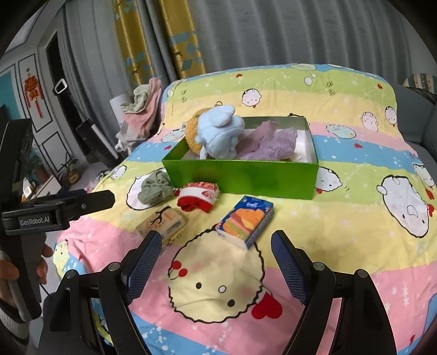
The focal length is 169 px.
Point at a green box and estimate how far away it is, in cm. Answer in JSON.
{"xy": [240, 177], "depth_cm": 26.6}
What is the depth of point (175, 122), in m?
0.66
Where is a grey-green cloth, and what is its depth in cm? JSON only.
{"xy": [155, 187], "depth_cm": 31.6}
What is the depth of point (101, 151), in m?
1.15
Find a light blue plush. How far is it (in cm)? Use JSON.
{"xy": [218, 131], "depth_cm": 25.3}
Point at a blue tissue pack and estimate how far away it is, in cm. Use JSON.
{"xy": [245, 221], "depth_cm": 21.2}
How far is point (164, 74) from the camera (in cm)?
90.1
